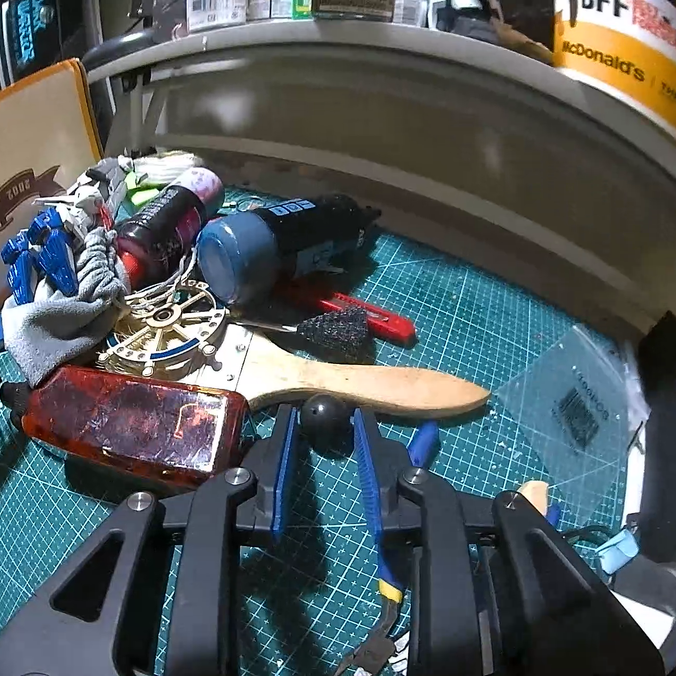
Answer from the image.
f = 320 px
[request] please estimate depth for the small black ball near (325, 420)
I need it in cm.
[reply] About 11.7 centimeters.
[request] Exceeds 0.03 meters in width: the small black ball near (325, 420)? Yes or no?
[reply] No.
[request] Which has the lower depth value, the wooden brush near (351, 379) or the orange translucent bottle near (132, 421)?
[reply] The orange translucent bottle.
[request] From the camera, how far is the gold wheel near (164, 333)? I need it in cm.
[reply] About 13.4 centimeters.
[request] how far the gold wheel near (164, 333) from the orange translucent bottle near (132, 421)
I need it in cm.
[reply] About 5.4 centimeters.
